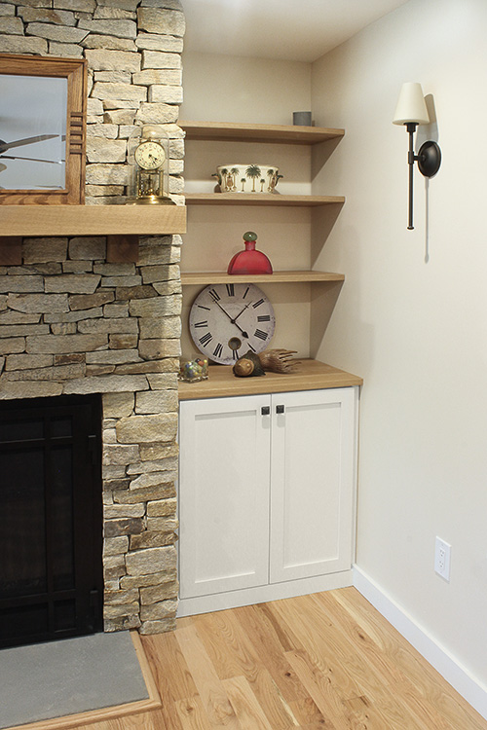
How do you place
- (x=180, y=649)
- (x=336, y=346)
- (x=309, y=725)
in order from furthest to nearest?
1. (x=336, y=346)
2. (x=180, y=649)
3. (x=309, y=725)

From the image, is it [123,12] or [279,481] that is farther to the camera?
[279,481]

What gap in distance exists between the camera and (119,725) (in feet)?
7.02

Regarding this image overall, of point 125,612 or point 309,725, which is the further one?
point 125,612

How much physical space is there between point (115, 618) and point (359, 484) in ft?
3.75

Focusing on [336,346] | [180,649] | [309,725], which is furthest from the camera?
[336,346]

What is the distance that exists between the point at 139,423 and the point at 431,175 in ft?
4.41

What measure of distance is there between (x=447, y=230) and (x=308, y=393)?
2.90 feet

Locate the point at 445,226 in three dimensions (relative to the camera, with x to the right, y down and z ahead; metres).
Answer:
(0.67, -0.46, 2.28)

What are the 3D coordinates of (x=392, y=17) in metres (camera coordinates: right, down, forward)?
(0.55, -1.28, 2.51)

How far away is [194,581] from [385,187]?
1.73 meters

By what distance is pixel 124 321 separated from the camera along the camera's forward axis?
2428 millimetres

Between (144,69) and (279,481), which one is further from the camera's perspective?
(279,481)

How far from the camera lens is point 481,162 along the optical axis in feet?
6.86

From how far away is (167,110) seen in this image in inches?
93.7

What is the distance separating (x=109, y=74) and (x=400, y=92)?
981 millimetres

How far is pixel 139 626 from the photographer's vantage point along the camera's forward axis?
263cm

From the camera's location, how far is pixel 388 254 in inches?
104

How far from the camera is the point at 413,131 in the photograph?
2.28 m

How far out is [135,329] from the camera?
96.3 inches

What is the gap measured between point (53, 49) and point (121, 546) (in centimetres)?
175

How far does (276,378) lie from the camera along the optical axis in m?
2.84

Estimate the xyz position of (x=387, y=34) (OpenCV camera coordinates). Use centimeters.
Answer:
(54, -124, 255)
